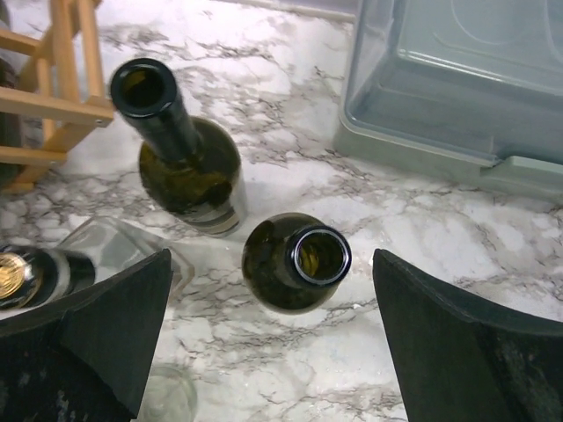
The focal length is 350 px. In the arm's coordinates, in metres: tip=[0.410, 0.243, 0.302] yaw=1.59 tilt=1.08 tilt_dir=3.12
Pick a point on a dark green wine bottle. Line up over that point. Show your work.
Dark green wine bottle: at (190, 170)
Where the gripper would land: (267, 268)
Offset right in the picture: about -0.051 m
Offset up in the picture: about 0.062 m
Picture right, in the arm's axes = (cos(yaw), sin(yaw)) = (cos(1.59), sin(1.59)) = (-0.019, 1.000)
Picture up, in the arm's axes = (-sin(yaw), cos(yaw)) = (-1.000, -0.019)
Move = offset right * picture right + offset up * picture up = -0.051 * (-0.019, 1.000) + 0.062 * (-1.000, -0.019) = (-0.061, -0.052) m
Goal = tip + move = (0.410, 0.243) + (-0.061, -0.052) = (0.349, 0.191) m
Length of the move = sqrt((-0.061)^2 + (-0.052)^2) = 0.080 m
Lined up before moving (within 0.02 m)? 0.080 >= 0.02, so no
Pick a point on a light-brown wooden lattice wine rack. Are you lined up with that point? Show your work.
Light-brown wooden lattice wine rack: at (69, 118)
Where the gripper would land: (267, 268)
Offset right in the picture: about -0.155 m
Offset up in the picture: about 0.117 m
Picture right, in the arm's axes = (cos(yaw), sin(yaw)) = (cos(1.59), sin(1.59)) = (-0.019, 1.000)
Picture up, in the arm's axes = (-sin(yaw), cos(yaw)) = (-1.000, -0.019)
Move = offset right * picture right + offset up * picture up = -0.155 * (-0.019, 1.000) + 0.117 * (-1.000, -0.019) = (-0.114, -0.157) m
Goal = tip + move = (0.410, 0.243) + (-0.114, -0.157) = (0.296, 0.086) m
Length of the move = sqrt((-0.114)^2 + (-0.157)^2) = 0.194 m
Lined up (within 0.02 m)? 0.194 >= 0.02, so no
